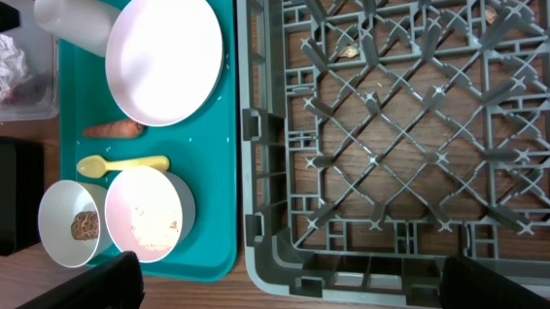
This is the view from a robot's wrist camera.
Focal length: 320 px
1. To center the gripper's aim on the grey dish rack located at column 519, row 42, which vertical direction in the camera picture?
up
2. Is the teal tray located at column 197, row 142 less than 20 in away from the gripper tips or not? Answer yes or no.
Yes
3. Q: lateral offset of the pale plate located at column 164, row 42 from the end effector's fingertips. [inches] Leave out the unit. Positive means left.
+6.8
4. From the gripper's perspective, how far above or below its aim is the pale plate (inches)? Leave out the unit. Use signs: + is down.
-1.3
